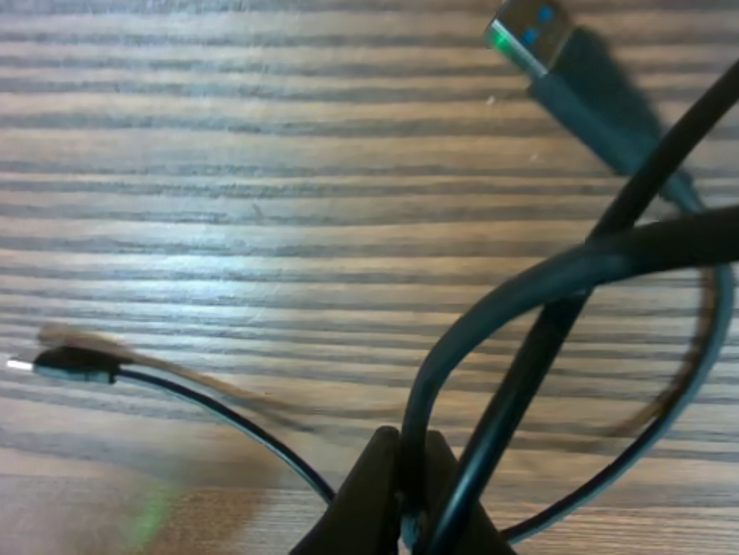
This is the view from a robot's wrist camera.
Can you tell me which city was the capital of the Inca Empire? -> Cusco
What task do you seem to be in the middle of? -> I seem to be handling or sorting black cables on a striped wooden surface.
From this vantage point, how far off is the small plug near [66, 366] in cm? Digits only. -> 15.7
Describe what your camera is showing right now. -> Black cables loop and cross over a wood-grain surface, with a metal-tipped connector at the upper right and a slimmer one at the left.
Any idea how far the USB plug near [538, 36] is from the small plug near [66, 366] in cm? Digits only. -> 15.6
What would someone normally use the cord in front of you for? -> Charging devices or transferring data
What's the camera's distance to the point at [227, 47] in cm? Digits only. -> 10.4
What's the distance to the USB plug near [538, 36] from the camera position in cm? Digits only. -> 9.1
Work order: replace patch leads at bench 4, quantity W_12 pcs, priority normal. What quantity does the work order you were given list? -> W_12 pcs
